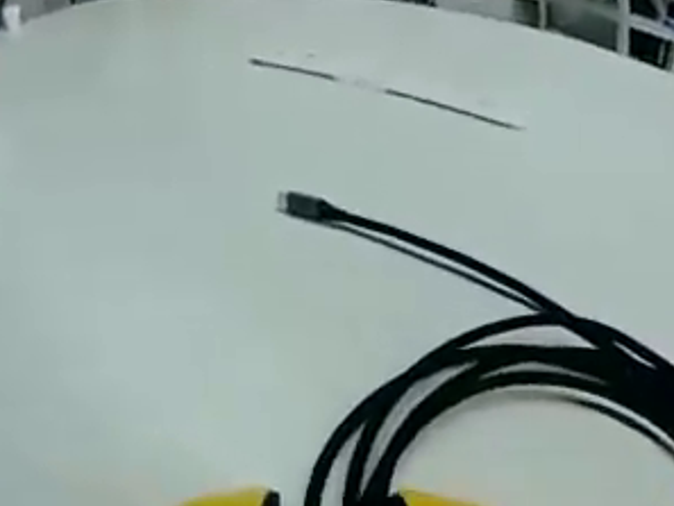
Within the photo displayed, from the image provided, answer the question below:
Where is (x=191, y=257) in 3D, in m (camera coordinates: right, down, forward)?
(-0.066, 0.002, 0.211)

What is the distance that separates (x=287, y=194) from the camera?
0.843ft

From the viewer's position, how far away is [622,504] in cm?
11.5

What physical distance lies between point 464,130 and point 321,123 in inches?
4.15

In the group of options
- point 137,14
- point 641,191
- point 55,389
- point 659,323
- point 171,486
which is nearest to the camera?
point 171,486

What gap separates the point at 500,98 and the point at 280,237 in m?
0.30

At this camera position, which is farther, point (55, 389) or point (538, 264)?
point (538, 264)

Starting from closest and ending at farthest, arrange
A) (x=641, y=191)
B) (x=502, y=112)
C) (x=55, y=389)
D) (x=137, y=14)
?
(x=55, y=389) → (x=641, y=191) → (x=502, y=112) → (x=137, y=14)

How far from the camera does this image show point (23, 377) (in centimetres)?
15.0

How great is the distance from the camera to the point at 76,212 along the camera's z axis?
0.804 ft

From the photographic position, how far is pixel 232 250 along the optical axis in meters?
0.21

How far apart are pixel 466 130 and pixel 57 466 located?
1.071 feet

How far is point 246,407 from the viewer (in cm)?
14.7

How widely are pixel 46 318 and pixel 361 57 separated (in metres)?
0.45

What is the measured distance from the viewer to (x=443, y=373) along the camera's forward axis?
0.524 feet

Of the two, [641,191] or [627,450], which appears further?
[641,191]

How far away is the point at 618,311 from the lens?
18.6cm

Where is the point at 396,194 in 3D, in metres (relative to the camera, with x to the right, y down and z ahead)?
(0.032, -0.032, 0.259)

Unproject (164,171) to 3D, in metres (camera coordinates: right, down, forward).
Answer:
(-0.106, -0.052, 0.281)

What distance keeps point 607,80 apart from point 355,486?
2.089ft

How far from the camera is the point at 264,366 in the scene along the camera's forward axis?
16.2 centimetres

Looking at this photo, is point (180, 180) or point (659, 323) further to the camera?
point (180, 180)

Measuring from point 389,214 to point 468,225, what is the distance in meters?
0.04
